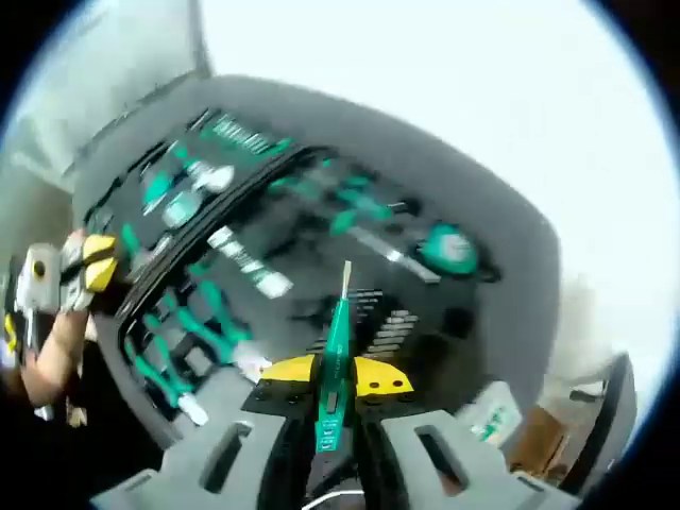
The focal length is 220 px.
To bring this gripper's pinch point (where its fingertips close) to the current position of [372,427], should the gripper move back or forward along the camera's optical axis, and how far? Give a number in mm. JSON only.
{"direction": "back", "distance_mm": 73}

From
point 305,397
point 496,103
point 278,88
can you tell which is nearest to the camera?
point 305,397

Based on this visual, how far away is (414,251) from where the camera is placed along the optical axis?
221mm

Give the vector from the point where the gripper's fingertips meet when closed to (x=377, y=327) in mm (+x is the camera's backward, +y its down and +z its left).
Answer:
(-57, 8, -23)

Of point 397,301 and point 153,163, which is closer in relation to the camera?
point 397,301

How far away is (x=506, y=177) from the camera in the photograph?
351 mm

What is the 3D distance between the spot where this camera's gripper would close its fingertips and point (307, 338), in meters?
0.06

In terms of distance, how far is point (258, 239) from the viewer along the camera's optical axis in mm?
217

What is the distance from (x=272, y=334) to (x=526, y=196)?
1.702ft

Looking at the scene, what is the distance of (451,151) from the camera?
1.198ft

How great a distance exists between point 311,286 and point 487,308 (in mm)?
189

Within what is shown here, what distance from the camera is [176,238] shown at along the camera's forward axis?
20.2cm

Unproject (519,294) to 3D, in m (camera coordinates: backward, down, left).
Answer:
(-0.223, 0.054, -0.240)

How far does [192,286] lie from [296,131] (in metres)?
0.29

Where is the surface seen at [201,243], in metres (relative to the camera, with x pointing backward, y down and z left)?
(-0.210, -0.011, 0.146)

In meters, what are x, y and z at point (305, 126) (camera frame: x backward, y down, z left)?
(-0.341, -0.220, 0.055)

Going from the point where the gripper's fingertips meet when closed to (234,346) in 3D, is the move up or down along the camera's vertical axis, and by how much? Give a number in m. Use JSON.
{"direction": "down", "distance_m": 0.024}

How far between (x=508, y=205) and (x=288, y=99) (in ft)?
1.64

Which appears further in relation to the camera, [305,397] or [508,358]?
[508,358]

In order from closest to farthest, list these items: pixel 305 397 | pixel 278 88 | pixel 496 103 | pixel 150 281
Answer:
pixel 305 397
pixel 150 281
pixel 496 103
pixel 278 88

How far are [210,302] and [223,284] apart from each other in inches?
0.85

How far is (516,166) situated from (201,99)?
78.5 centimetres

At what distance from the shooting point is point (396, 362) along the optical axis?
171 millimetres

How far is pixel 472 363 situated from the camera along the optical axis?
0.568ft

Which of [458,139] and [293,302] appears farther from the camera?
[458,139]

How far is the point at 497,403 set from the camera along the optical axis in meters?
0.15

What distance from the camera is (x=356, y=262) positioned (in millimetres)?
211
